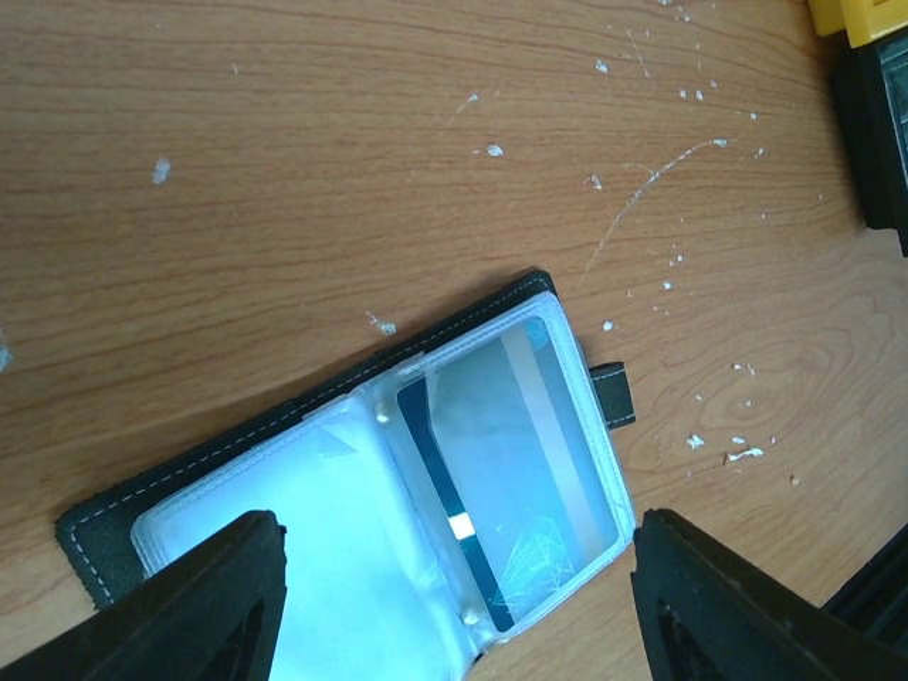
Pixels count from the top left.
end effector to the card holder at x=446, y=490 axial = 0.055 metres
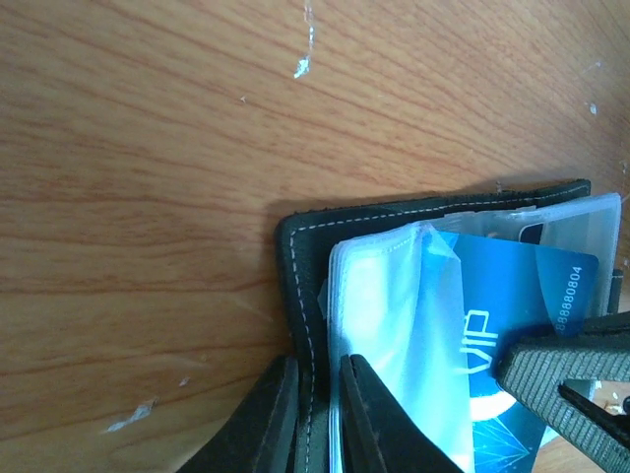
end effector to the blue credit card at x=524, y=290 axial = 0.025 metres
